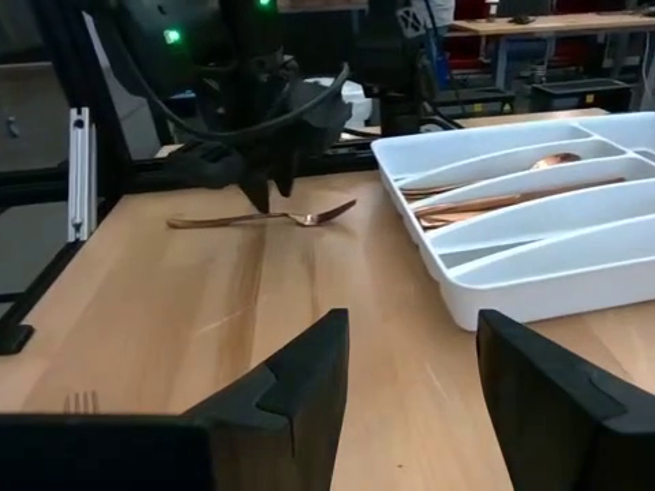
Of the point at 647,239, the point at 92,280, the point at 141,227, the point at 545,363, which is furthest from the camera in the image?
the point at 141,227

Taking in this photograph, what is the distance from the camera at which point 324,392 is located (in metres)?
0.073

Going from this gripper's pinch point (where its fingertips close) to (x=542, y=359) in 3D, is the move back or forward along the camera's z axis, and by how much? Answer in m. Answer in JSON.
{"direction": "back", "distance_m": 0.034}

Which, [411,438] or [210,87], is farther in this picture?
[210,87]

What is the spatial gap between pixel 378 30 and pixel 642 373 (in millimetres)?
418

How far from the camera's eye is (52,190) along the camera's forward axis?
575 mm

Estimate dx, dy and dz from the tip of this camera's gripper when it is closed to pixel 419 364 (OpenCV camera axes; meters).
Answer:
(0.038, 0.058, 0.171)

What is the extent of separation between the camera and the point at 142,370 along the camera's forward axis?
0.305 meters

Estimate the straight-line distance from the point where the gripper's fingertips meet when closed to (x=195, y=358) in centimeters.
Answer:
23.7

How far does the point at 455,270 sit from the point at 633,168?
251mm

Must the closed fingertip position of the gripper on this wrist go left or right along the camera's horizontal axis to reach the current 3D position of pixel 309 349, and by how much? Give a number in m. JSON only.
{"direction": "left", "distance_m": 0.025}

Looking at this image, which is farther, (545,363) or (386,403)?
(386,403)

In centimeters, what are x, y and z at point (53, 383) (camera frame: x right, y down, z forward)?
(-17.6, 9.0, 30.4)

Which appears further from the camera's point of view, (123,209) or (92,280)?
(123,209)

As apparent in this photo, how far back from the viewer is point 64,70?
0.499m

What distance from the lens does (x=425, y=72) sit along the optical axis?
51.5 cm

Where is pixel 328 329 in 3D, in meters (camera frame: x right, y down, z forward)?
(0.000, 0.017, 0.090)

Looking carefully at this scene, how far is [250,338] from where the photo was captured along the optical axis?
320 mm

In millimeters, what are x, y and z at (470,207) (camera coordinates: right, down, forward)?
(138, -36, 415)

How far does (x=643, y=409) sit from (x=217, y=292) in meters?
0.343

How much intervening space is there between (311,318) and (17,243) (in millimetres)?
384

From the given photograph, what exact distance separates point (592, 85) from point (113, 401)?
264.6 cm

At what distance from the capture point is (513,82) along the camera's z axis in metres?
3.241

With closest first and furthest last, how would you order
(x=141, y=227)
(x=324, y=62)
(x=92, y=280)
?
(x=92, y=280), (x=141, y=227), (x=324, y=62)

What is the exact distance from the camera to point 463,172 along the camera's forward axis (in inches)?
18.37

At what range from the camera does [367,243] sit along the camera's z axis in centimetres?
41.4

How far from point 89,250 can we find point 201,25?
0.262 m
